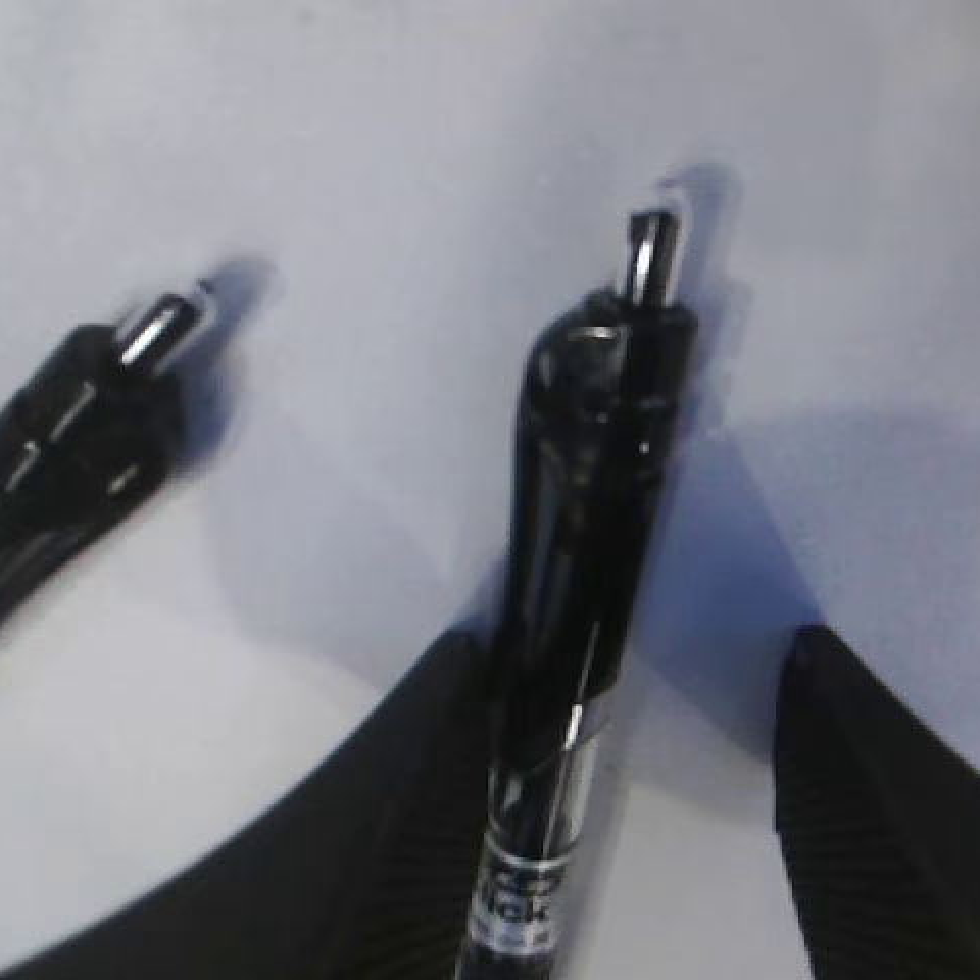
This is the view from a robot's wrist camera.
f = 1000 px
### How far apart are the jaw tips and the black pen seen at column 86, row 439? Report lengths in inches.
about 2.5 inches

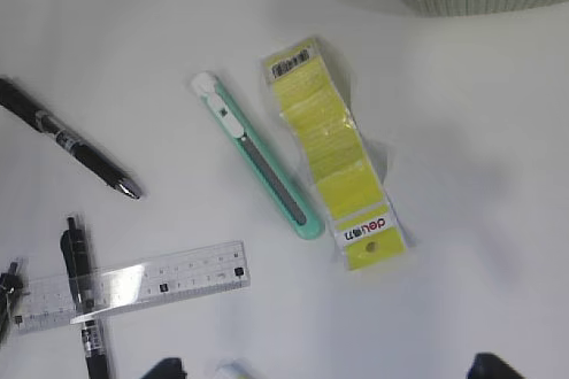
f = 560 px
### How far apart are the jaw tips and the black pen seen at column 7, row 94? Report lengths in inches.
about 14.8 inches

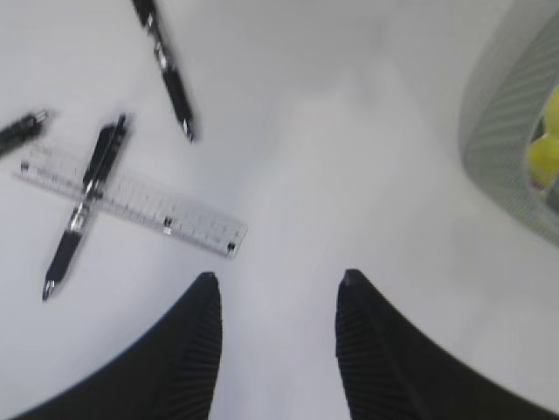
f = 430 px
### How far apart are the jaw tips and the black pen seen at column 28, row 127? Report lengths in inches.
about 9.9 inches

